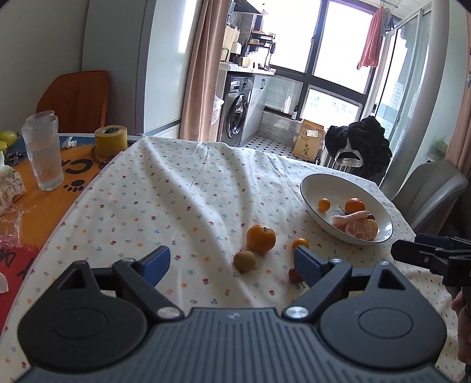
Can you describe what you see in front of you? I see a pale table with some small round fruits and a white plate of food on it, with chairs around it and a washing machine and windows in the background.
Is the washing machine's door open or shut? Shut
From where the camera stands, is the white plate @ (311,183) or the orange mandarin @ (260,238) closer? the orange mandarin
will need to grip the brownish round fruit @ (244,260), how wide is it 2.7 centimeters
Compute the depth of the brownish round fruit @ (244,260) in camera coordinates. 25.1 centimeters
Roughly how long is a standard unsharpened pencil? A standard unsharpened pencil is about 19 centimetres long.
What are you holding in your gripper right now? Nothing
